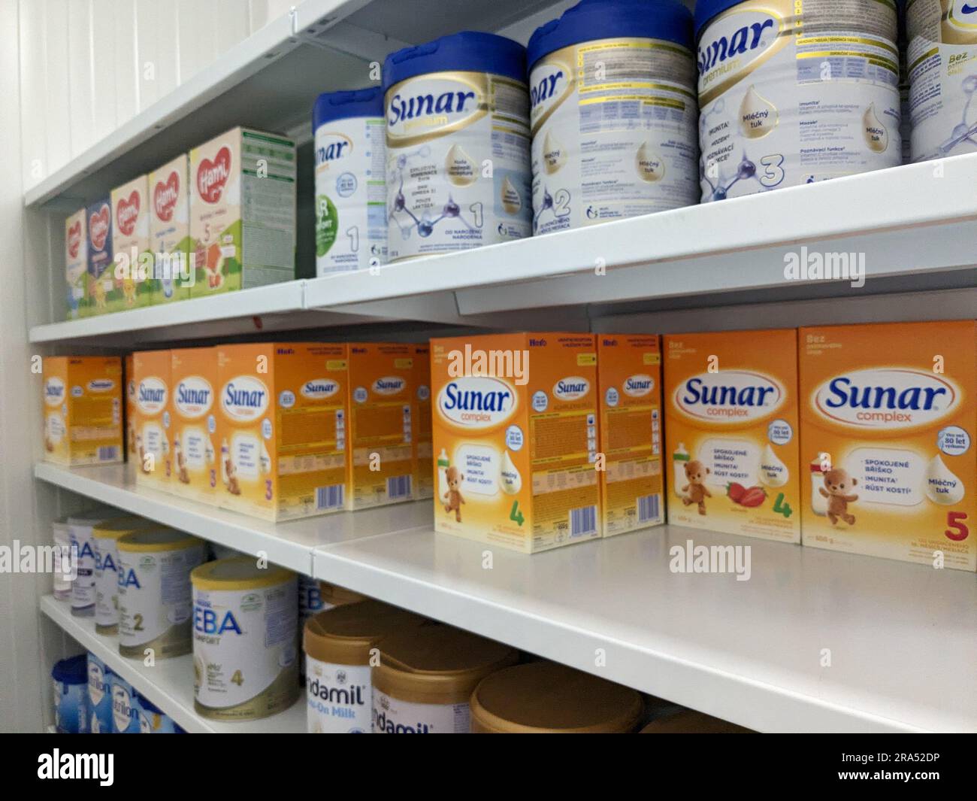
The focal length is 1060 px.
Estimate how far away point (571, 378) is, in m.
0.917
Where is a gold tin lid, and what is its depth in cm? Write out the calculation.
Position in the image: (552, 703)
Endpoints: (472, 699), (642, 705)
Apparent size = √((642 - 472)² + (705 - 699)²) = 170 px
Real size ≈ 13.9 cm
Depth = focal length · real size / apparent size = 1060 · 13.9 / 170 = 86.7 cm
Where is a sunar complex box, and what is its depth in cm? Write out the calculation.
Position in the image: (515, 438)
Endpoints: (507, 335), (524, 552)
Apparent size = √((524 - 507)² + (552 - 335)²) = 218 px
Real size ≈ 18.8 cm
Depth = focal length · real size / apparent size = 1060 · 18.8 / 218 = 91.4 cm
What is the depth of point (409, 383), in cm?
118.7
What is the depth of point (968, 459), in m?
0.802
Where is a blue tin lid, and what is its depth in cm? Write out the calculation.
Position in the image: (458, 58)
Endpoints: (383, 64), (524, 52)
Apparent size = √((524 - 383)² + (64 - 52)²) = 142 px
Real size ≈ 11.6 cm
Depth = focal length · real size / apparent size = 1060 · 11.6 / 142 = 86.6 cm
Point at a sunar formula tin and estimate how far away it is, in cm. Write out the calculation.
Position in the image: (458, 145)
Endpoints: (448, 253), (465, 31)
Apparent size = √((465 - 448)² + (253 - 31)²) = 223 px
Real size ≈ 18.1 cm
Depth = focal length · real size / apparent size = 1060 · 18.1 / 223 = 86.0 cm
